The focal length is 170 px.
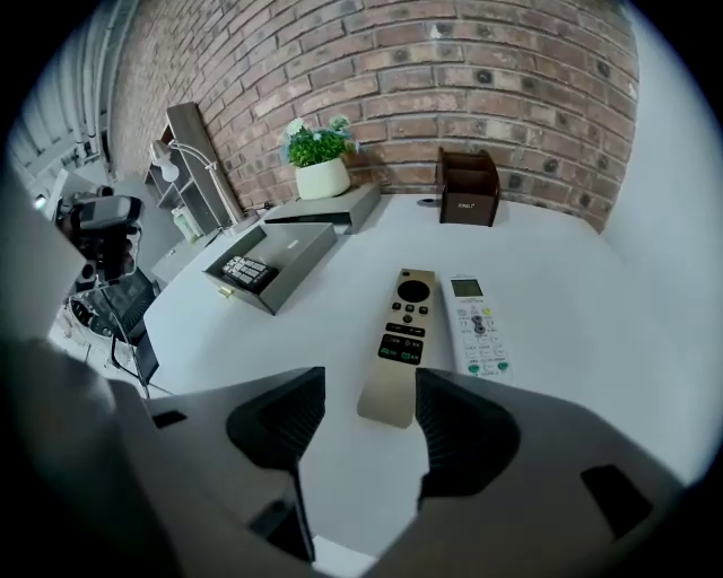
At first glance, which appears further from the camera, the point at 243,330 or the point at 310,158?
the point at 310,158

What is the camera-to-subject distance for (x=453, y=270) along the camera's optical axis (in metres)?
0.216

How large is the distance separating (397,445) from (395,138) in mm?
544

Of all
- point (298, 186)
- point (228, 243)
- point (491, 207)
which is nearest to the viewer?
point (491, 207)

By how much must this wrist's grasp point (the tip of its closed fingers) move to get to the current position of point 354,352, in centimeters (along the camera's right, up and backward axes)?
(-0.5, -1.3, -5.7)

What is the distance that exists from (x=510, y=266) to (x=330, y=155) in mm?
389

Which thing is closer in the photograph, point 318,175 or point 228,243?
point 318,175

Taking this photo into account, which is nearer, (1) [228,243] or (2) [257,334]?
(2) [257,334]

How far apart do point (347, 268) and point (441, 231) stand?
0.580 feet

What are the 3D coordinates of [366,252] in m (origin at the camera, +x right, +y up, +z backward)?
(0.001, 0.056, -0.274)

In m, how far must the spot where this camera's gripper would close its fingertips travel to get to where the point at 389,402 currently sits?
0.043

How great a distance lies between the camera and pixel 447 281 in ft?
0.586

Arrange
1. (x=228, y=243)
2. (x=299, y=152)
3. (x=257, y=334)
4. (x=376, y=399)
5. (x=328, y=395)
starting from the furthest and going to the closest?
(x=228, y=243), (x=299, y=152), (x=257, y=334), (x=328, y=395), (x=376, y=399)

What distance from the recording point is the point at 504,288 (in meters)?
0.181

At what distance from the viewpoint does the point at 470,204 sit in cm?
25.7

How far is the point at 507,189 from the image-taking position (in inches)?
12.77

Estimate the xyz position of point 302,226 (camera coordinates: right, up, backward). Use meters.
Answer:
(-0.126, 0.120, -0.319)

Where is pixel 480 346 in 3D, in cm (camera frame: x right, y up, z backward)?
(9.8, -5.1, -12.6)

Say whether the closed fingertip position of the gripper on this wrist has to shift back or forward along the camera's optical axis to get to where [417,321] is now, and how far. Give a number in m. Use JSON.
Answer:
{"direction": "forward", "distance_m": 0.048}

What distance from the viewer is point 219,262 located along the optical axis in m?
0.303

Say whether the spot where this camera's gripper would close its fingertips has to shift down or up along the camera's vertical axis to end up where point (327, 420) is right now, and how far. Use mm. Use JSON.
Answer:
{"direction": "down", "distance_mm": 62}

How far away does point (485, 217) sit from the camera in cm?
26.2

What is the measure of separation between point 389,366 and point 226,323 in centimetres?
25.0

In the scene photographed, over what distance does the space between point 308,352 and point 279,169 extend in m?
0.619

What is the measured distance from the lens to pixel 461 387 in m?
0.060

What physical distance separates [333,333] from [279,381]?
0.114 meters

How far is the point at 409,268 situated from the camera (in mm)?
232
